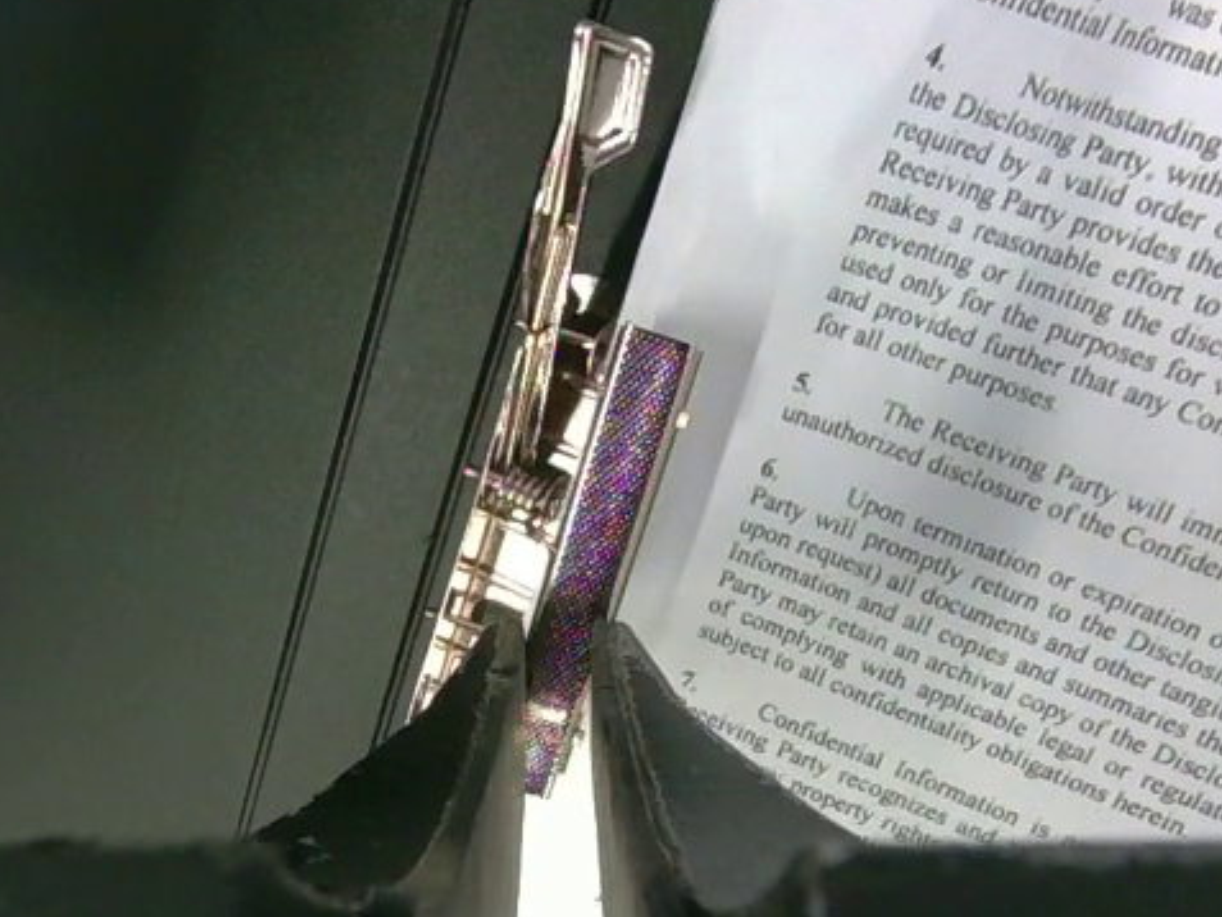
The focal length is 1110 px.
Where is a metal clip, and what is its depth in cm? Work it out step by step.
Location: (608, 73)
Edges: (514, 473), (618, 34)
Apparent size = sqrt((618 - 514)^2 + (473 - 34)^2) = 451 px
Real size ≈ 5.9 cm
Depth = focal length * real size / apparent size = 1110 * 5.9 / 451 = 14.5 cm
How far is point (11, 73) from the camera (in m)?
0.186
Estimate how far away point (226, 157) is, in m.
0.176
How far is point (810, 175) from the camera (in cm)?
14.3
